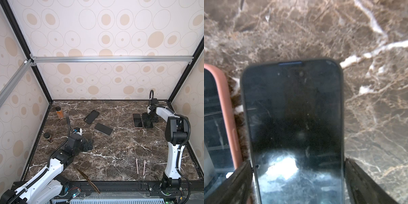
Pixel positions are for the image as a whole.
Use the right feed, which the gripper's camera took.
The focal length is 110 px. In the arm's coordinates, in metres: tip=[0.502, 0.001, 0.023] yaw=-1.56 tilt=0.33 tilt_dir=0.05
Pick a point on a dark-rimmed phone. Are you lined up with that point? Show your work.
Dark-rimmed phone: pixel (292, 114)
Going straight down, the gripper lands at: (297, 166)
Gap right in the picture ~ -0.003 m
Gap up in the picture ~ 0.042 m
Picture right, in the arm's axes = (cos(yaw), sin(yaw)) = (cos(-1.56), sin(-1.56)) = (0.011, -1.000)
Picture up, in the arm's axes = (-sin(yaw), cos(yaw)) = (1.000, 0.011)
Move = gap right * picture right + gap up * picture up = -0.003 * (0.011, -1.000) + 0.042 * (1.000, 0.011) = (0.042, 0.003) m
Target = tip + move = (0.502, 0.001) + (0.042, 0.003) = (0.544, 0.004) m
Distance to move = sqrt(0.042**2 + 0.003**2) = 0.042 m
Lined up (within 0.02 m)? 0.042 >= 0.02, so no
